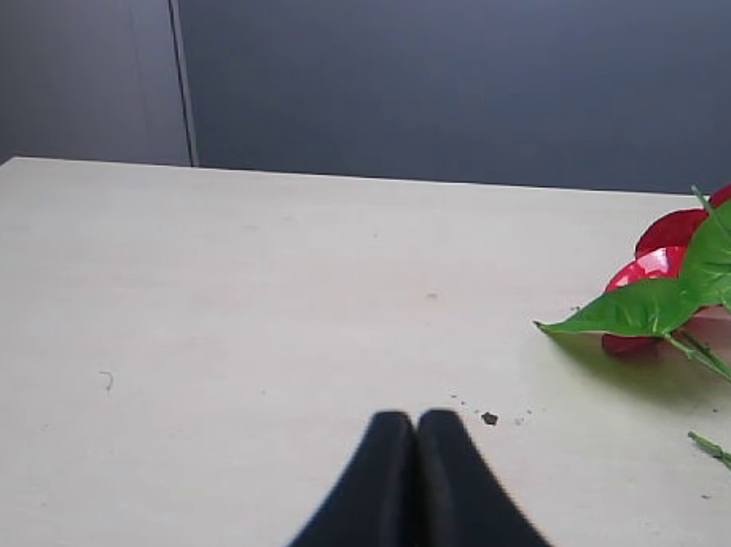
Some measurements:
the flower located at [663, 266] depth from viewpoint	466 millimeters.
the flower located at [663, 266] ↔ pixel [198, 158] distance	585 millimeters.
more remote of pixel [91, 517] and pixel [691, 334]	Pixel [691, 334].
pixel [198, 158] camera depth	902 millimeters.
